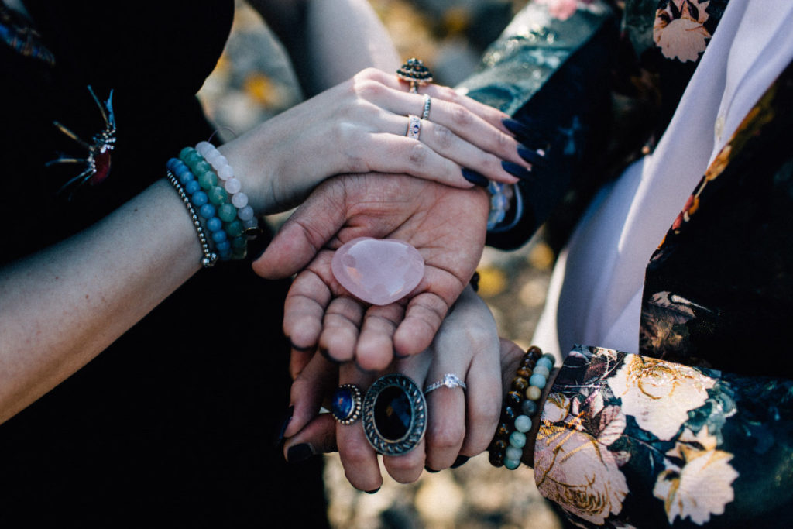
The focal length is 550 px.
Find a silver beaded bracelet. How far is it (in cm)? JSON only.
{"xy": [196, 223], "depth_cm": 31.8}
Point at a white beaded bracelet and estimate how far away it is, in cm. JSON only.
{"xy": [230, 186], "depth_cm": 32.6}
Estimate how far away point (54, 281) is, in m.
0.275
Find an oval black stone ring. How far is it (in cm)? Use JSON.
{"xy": [394, 415], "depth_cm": 27.6}
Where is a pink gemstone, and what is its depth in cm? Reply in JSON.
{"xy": [377, 269], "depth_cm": 30.9}
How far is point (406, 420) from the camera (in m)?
0.275
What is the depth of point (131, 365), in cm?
32.8
